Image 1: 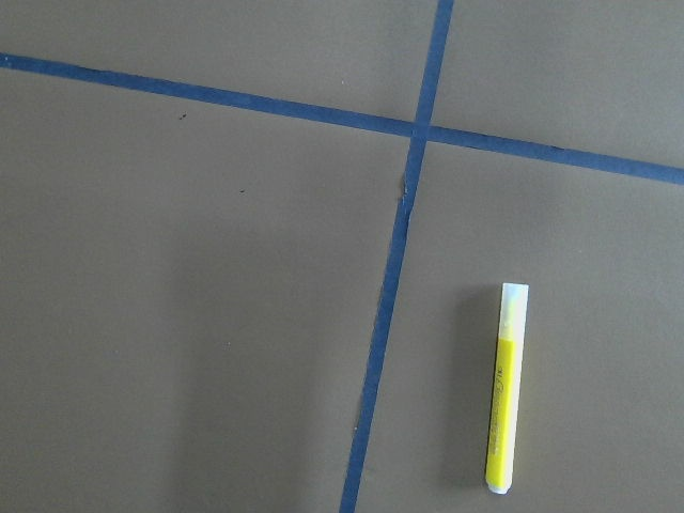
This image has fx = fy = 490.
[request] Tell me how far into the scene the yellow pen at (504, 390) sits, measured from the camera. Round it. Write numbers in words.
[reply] thirty-two centimetres
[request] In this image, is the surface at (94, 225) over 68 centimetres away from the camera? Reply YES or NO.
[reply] NO
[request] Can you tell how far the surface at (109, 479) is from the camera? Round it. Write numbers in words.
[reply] thirty-four centimetres
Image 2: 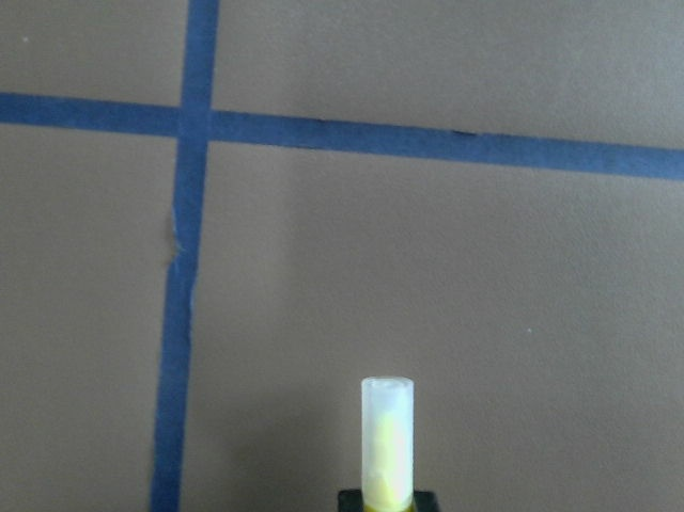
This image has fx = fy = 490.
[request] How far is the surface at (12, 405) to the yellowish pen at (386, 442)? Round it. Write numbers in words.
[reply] thirteen centimetres
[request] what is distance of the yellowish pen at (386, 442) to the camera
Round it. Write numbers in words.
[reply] fourteen centimetres
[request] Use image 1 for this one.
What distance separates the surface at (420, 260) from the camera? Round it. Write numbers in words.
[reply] thirty-three centimetres
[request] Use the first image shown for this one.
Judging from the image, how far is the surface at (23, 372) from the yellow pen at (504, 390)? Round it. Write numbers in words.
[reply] thirty-three centimetres
